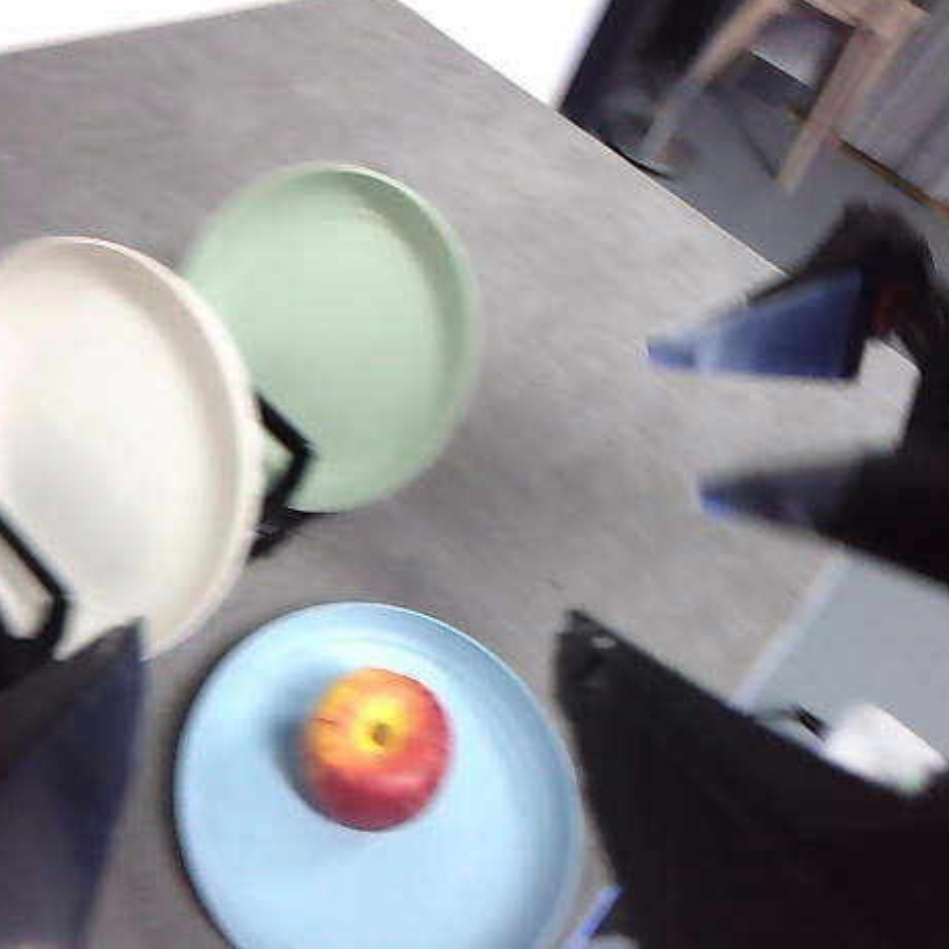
- How far do I shift left or right to line up with the blue plate located at (482,871)? Reply in plain English.
- Looks like 6 centimeters right.
- Tell me whether the jaws would still fall short of the apple located at (375,737) once pushed 20 centimeters along their axis.
- yes
- How far in front of the end effector tip, along its axis, is the blue plate located at (482,871)? Reply in plain English.
- The blue plate located at (482,871): 25 centimeters.
- how far left-right is the apple located at (375,737) relative to the hand
Reply in plain English.
- Roughly 1 centimeter right for the apple located at (375,737).
